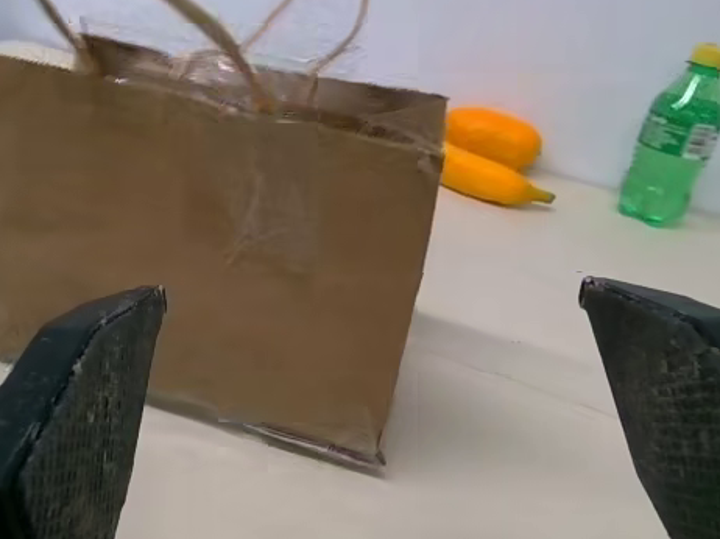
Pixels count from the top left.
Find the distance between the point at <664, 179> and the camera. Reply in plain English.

From where the picture was taken, the point at <664, 179> is about 0.581 m away.

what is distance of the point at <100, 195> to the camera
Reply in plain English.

Measured from the camera, the point at <100, 195> is 0.231 m away.

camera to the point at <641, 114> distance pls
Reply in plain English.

The estimated depth of the point at <641, 114> from the camera is 0.639 m.

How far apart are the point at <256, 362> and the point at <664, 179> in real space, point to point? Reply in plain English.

From the point at <256, 362> to the point at <664, 179> it is 0.476 m.

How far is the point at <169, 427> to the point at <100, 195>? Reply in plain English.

From the point at <169, 427> to the point at <100, 195> it is 0.100 m.

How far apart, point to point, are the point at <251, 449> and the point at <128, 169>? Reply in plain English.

A straight line from the point at <251, 449> to the point at <128, 169> would be 0.124 m long.

